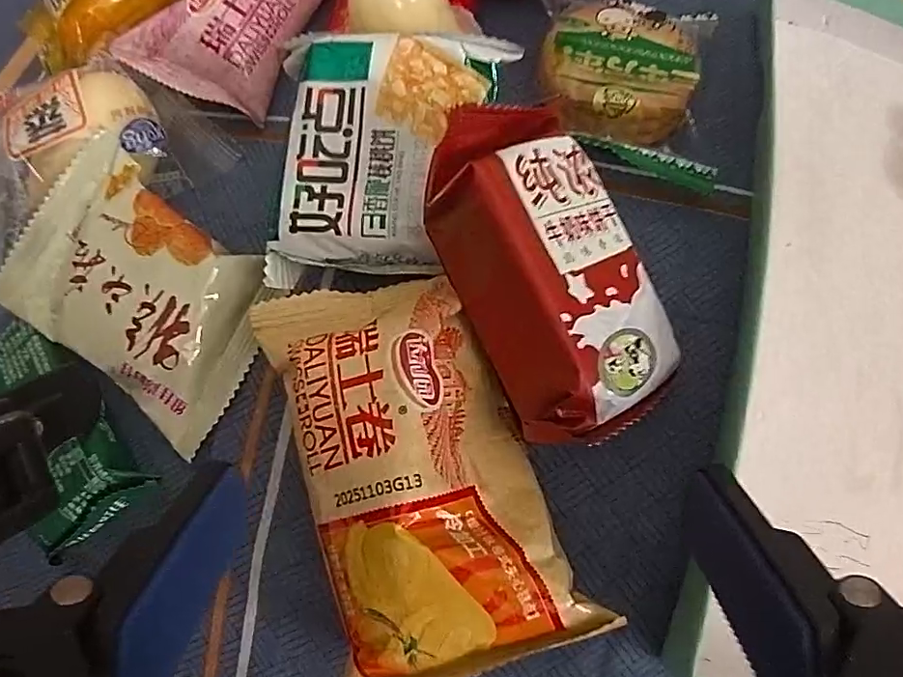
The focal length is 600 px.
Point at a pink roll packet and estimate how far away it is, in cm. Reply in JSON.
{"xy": [245, 15], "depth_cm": 18.2}
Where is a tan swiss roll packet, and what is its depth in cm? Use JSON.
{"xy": [421, 478], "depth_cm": 11.7}
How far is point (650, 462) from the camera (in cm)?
14.6
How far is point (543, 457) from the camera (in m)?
0.150
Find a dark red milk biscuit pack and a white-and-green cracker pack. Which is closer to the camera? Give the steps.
Dark red milk biscuit pack: at (547, 276), depth ≈ 12.0 cm
White-and-green cracker pack: at (362, 151), depth ≈ 15.1 cm
Comparison: 12.0 < 15.1
Closer: dark red milk biscuit pack
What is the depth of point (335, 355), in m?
0.132
